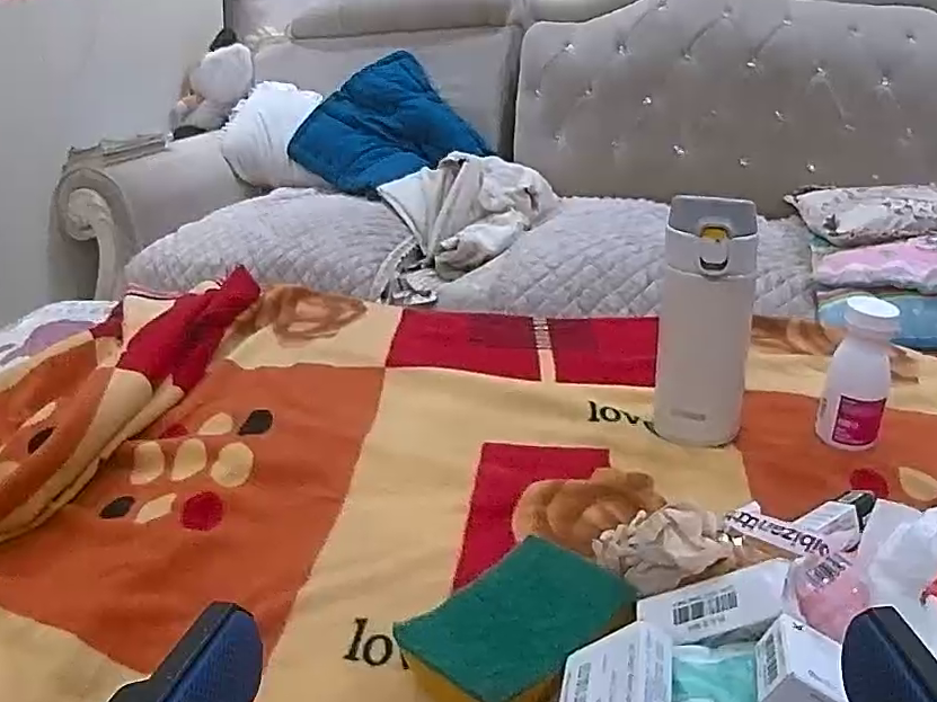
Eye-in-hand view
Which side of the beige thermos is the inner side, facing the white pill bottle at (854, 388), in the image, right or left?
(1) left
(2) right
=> 2
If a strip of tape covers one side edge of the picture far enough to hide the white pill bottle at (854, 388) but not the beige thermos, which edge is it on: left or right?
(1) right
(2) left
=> 1
